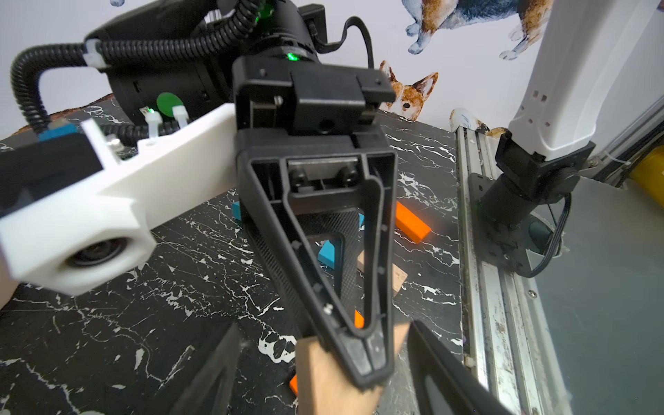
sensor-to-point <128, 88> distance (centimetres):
12.3
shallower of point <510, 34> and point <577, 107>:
point <577, 107>
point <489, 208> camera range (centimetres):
37.1
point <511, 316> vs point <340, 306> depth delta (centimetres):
20.4
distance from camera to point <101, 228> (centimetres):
7.5
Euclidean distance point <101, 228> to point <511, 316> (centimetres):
38.3
